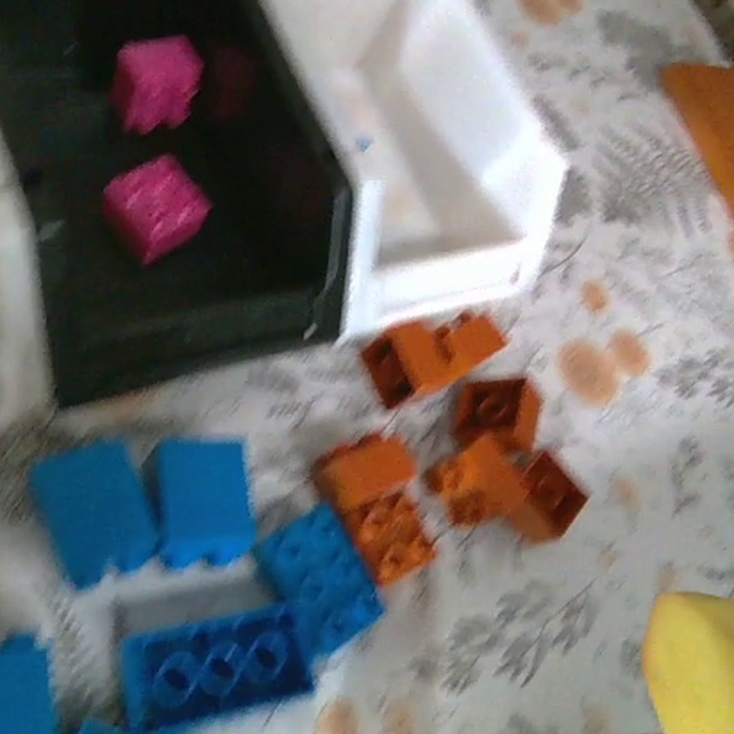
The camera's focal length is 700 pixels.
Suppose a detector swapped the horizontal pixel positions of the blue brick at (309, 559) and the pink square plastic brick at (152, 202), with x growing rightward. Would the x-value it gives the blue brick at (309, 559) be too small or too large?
too small
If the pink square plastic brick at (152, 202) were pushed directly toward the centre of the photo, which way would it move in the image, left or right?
right
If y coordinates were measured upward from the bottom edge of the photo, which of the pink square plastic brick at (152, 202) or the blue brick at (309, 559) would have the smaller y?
the blue brick
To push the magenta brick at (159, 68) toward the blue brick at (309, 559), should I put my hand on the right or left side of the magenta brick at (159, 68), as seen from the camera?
left
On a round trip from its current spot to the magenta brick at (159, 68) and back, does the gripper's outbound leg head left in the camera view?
yes
